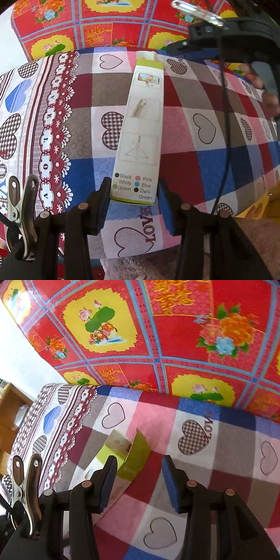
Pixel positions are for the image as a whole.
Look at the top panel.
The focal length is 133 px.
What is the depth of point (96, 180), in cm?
15.5
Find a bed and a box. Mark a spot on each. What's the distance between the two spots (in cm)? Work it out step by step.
Bed: pixel (192, 133), depth: about 19.6 cm
Box: pixel (140, 129), depth: about 12.5 cm
Difference across the image: about 8.7 cm
Depth difference = 19.6 - 12.5 = 7.1 cm
Total distance = sqrt(difference across the image^2 + depth difference^2) = sqrt(8.7^2 + 7.1^2) = 11.2 cm
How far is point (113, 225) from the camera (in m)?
0.139
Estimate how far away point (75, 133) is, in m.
0.170
